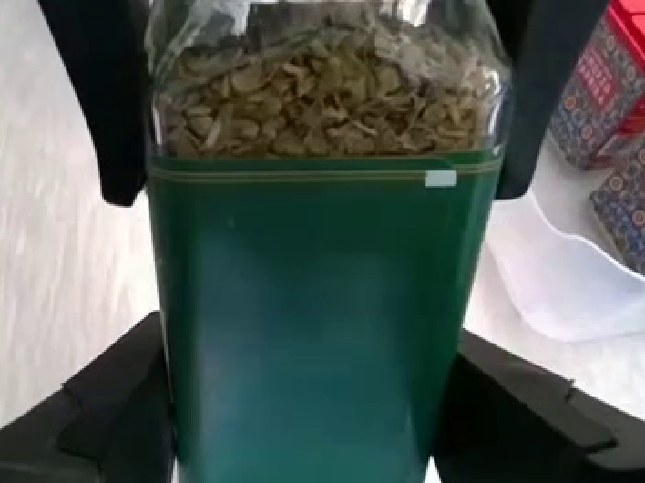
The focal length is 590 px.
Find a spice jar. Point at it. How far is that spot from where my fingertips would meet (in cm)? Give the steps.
Where the fingertips would meet: at (299, 339), depth ≈ 10.9 cm
Spice jar: at (317, 274), depth ≈ 7.8 cm
Forward = object depth - fingertip depth = 7.8 - 10.9 = -3.1 cm
Right of the fingertips ≈ -0.1 cm
Down from the fingertips ≈ -1.4 cm
Distance = √(forward² + right² + down²) = √((-3.1)² + (-0.1)² + (-1.4)²) = 3.4 cm
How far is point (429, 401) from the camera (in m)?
0.09
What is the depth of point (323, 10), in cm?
6.6
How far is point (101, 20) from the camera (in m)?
0.08
